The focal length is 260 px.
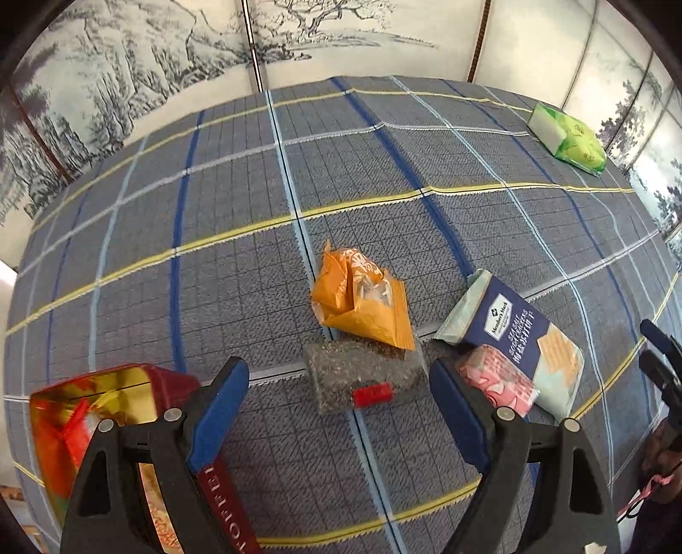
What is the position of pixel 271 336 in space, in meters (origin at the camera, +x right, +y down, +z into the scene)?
(-0.042, 0.029, 0.156)

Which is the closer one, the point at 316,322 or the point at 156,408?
the point at 156,408

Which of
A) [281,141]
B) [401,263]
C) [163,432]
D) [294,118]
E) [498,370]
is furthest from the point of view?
[294,118]

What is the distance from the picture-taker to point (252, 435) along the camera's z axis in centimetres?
13.1

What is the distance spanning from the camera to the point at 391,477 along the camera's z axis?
120 mm

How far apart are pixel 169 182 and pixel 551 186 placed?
440mm

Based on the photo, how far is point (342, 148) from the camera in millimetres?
231

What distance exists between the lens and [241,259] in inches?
7.06

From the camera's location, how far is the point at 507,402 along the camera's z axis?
0.108 m

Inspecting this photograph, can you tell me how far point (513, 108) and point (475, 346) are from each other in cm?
48.1

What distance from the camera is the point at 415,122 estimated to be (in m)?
0.258

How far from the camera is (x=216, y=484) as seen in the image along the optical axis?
0.331 ft

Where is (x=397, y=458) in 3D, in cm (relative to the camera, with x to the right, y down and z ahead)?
(3.3, 9.7, 12.5)

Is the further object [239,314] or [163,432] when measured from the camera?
[239,314]

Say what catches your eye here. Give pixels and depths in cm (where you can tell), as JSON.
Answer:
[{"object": "green tissue pack", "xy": [569, 139]}, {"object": "plaid tablecloth", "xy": [256, 213], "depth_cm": 19.7}, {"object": "red label", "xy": [373, 396], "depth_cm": 11.9}, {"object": "blue-and-mint cracker pack", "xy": [512, 337], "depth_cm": 13.6}, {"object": "red-and-gold toffee tin", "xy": [107, 396]}, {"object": "pink packet", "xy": [497, 384], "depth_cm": 11.2}]

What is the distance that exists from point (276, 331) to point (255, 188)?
0.130m

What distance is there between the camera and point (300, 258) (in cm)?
17.9

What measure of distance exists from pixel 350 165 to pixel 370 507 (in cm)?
26.2
